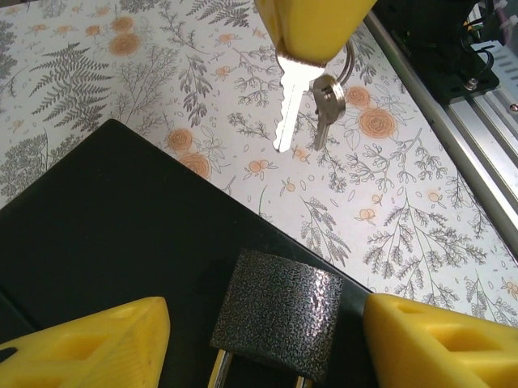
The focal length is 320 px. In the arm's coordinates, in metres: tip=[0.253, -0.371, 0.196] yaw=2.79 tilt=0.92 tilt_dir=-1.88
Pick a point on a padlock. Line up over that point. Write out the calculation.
Padlock: at (279, 319)
Where the gripper would land: (267, 309)
Gap right in the image ≈ 0.004 m
Gap up in the image ≈ -0.004 m
Image right, in the arm's axes = (cos(yaw), sin(yaw)) = (cos(2.79), sin(2.79)) = (-0.939, 0.344)
Image up, in the arm's axes = (-sin(yaw), cos(yaw)) = (-0.344, -0.939)
Move = gap right · image right + gap up · image up = 0.004 · (-0.939, 0.344) + (-0.004) · (-0.344, -0.939) = (-0.002, 0.005) m
Goal = tip + move = (0.253, -0.371) + (-0.002, 0.005) = (0.251, -0.366) m
Length of the move = √((-0.002)² + 0.005²) = 0.005 m
Already lined up (within 0.02 m)? 0.005 < 0.02, so yes
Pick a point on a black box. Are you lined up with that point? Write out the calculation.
Black box: at (122, 227)
Where the gripper would land: (267, 309)
Gap right in the image ≈ -0.055 m
Gap up in the image ≈ 0.031 m
Image right, in the arm's axes = (cos(yaw), sin(yaw)) = (cos(2.79), sin(2.79)) = (-0.939, 0.344)
Image up, in the arm's axes = (-sin(yaw), cos(yaw)) = (-0.344, -0.939)
Move = gap right · image right + gap up · image up = -0.055 · (-0.939, 0.344) + 0.031 · (-0.344, -0.939) = (0.041, -0.048) m
Goal = tip + move = (0.253, -0.371) + (0.041, -0.048) = (0.294, -0.419) m
Length of the move = √(0.041² + (-0.048)²) = 0.063 m
Lined up (within 0.02 m)? 0.063 ≥ 0.02, so no
